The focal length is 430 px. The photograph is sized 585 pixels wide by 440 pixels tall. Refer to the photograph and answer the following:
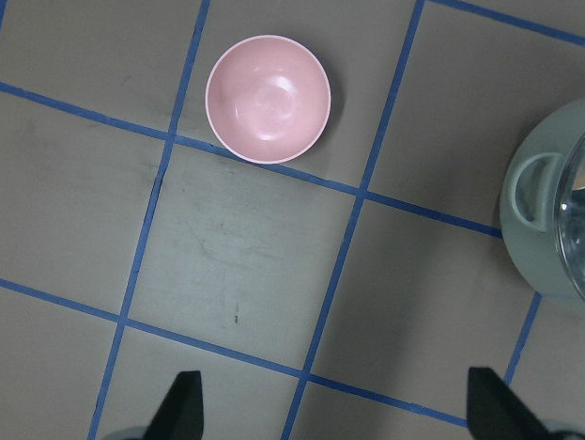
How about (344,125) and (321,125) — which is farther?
(344,125)

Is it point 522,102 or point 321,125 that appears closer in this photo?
point 321,125

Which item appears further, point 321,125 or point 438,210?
point 438,210

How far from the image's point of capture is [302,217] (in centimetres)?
52.5

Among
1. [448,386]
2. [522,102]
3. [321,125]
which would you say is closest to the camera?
[321,125]

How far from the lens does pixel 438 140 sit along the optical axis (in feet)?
1.667

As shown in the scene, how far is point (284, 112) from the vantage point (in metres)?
0.510

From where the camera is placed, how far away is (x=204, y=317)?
1.779ft

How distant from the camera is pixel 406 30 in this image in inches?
19.69

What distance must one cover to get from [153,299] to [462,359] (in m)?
0.388

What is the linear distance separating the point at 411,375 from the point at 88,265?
424mm

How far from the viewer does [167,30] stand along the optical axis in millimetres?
516

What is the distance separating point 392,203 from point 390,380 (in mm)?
219

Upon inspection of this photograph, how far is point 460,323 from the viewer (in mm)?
525

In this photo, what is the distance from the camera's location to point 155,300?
1.784 ft

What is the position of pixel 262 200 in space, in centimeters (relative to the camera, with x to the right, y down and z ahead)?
(-3.6, -2.3, 52.6)

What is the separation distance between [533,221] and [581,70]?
221 mm

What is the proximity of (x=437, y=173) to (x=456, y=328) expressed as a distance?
19.0 cm

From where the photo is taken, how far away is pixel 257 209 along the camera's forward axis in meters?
0.527

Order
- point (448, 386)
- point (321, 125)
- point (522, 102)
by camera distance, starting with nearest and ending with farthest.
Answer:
point (321, 125) < point (522, 102) < point (448, 386)

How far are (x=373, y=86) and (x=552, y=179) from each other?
0.219 meters

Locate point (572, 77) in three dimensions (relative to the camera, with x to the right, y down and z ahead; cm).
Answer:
(32.2, -16.4, 49.3)

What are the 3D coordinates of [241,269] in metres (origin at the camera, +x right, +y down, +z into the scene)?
(-0.062, 0.061, 0.534)
